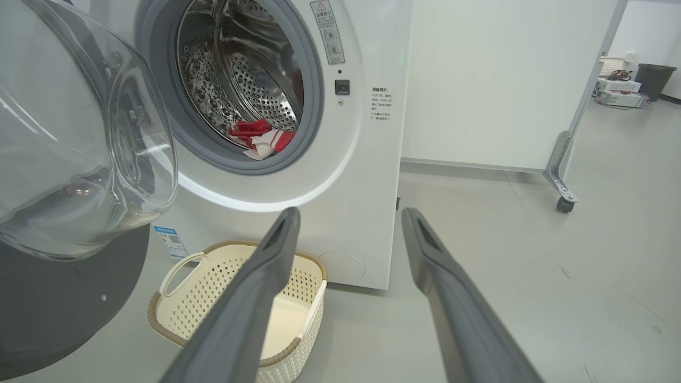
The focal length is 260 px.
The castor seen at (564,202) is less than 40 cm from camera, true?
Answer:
Nope
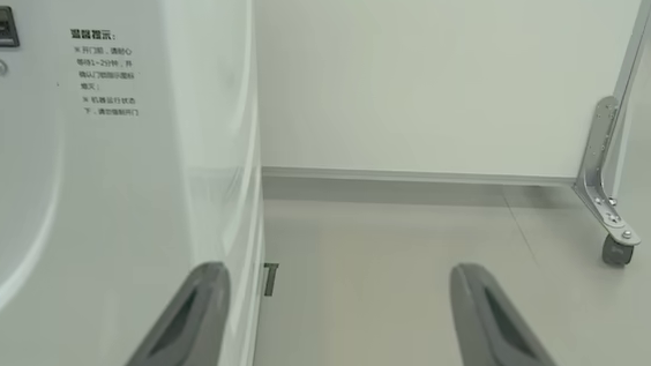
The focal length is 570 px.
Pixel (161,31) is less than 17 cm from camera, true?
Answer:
Nope
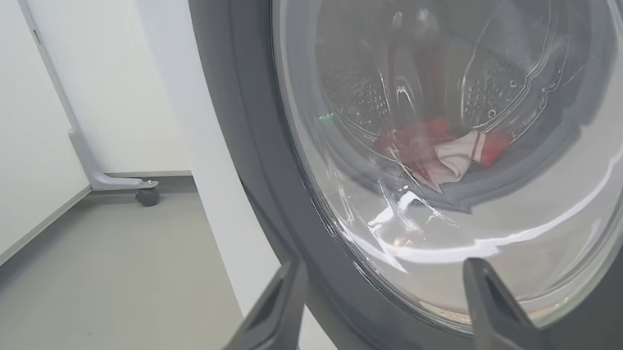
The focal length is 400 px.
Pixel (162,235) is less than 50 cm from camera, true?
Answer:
Nope
